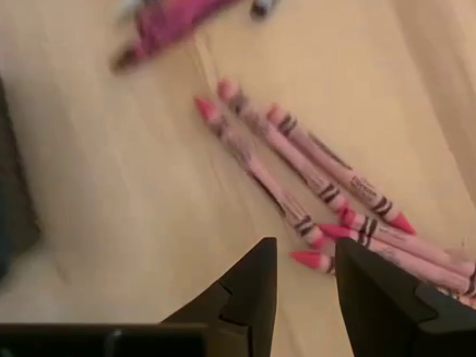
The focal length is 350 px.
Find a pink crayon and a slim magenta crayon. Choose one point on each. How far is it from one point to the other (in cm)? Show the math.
Pink crayon: pixel (304, 139), depth ≈ 16.8 cm
Slim magenta crayon: pixel (298, 219), depth ≈ 16.6 cm
Gap across the image ≈ 3.8 cm
Depth gap = 16.8 - 16.6 = 0.2 cm
Straight-line distance = √(gap across the image² + depth gap²) = √(3.8² + 0.2²) = 3.8 cm
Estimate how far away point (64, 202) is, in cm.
15.7
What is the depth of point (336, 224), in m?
0.17
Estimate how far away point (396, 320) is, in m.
0.07
